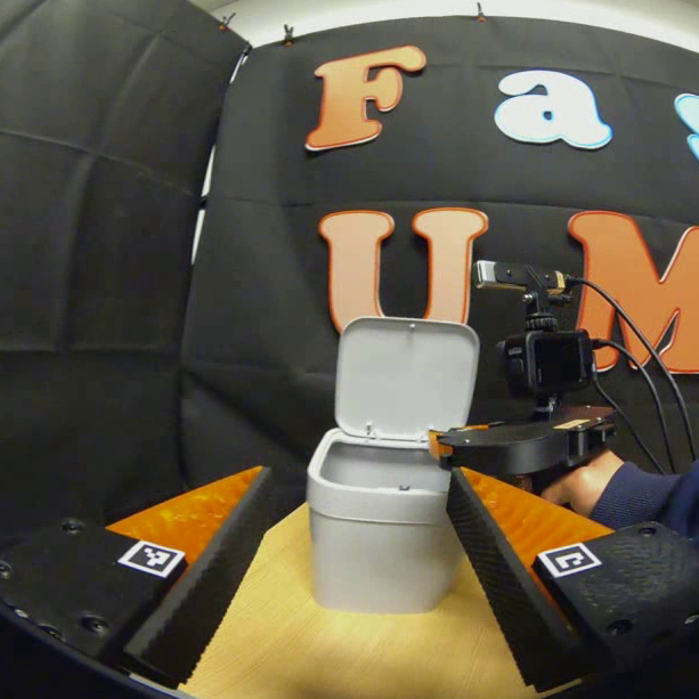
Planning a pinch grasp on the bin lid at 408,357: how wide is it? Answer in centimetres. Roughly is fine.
~22 centimetres
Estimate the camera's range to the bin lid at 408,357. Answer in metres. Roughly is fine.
~0.54 metres
